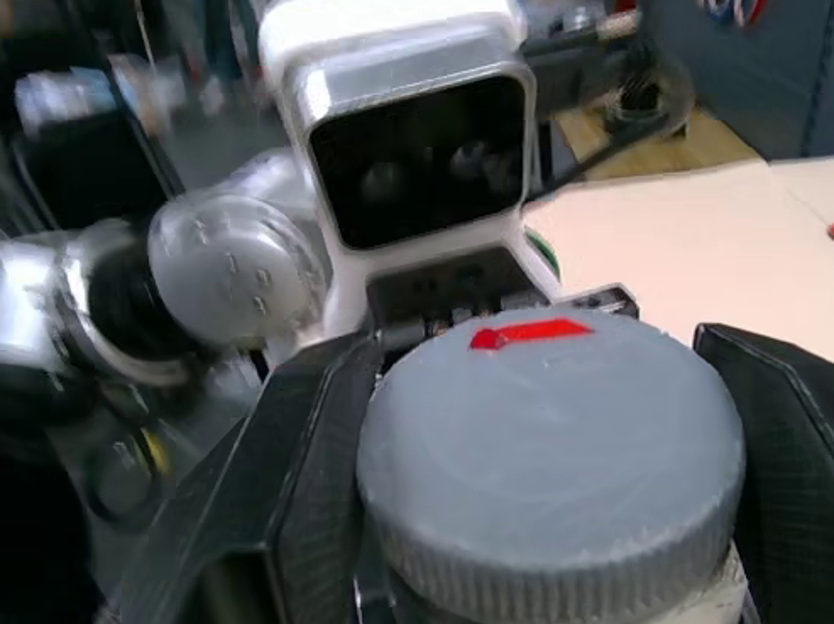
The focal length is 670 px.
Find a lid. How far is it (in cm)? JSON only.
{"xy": [550, 465], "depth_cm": 7.5}
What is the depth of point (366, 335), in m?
0.10
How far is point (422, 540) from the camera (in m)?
0.07
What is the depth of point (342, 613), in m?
0.07
